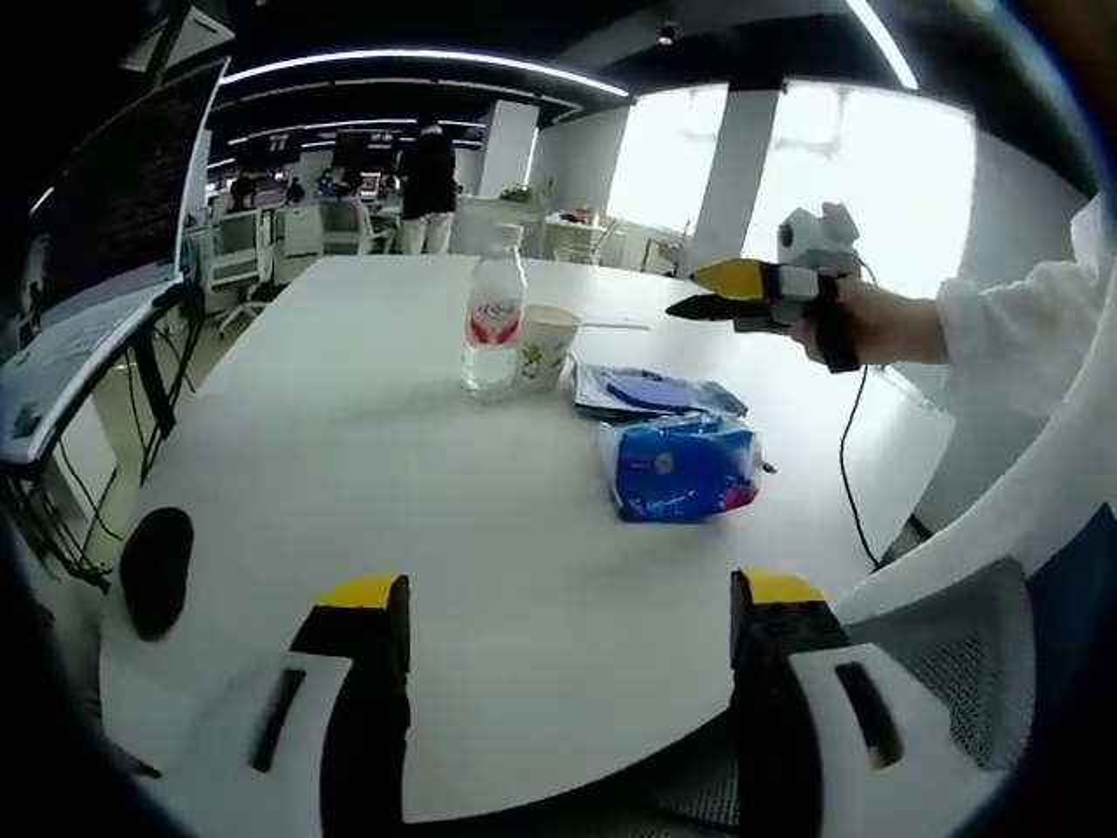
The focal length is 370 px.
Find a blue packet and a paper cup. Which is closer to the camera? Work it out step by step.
Blue packet: at (688, 467), depth: about 30.1 cm
Paper cup: at (548, 330), depth: about 37.3 cm
Depths: 30.1 < 37.3
Closer: blue packet
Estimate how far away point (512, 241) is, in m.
0.31
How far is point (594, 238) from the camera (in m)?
3.37
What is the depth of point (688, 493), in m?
0.29
